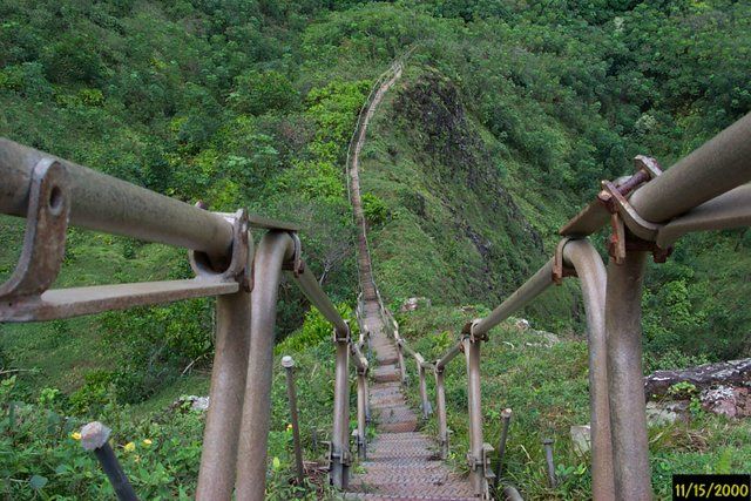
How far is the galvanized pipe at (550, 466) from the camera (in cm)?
297.7
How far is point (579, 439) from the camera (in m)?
3.791
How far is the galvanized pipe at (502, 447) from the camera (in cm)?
302.1
